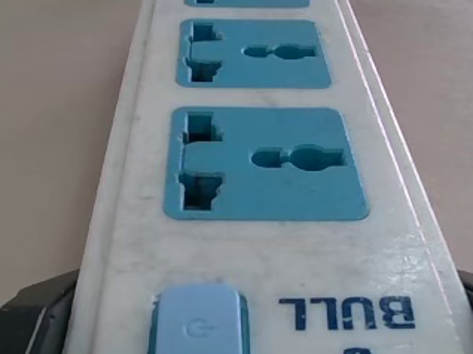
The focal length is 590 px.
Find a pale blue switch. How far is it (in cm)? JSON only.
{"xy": [200, 350], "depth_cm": 7.1}
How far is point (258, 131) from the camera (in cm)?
11.1
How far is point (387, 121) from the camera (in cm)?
11.6
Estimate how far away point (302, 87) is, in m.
0.124
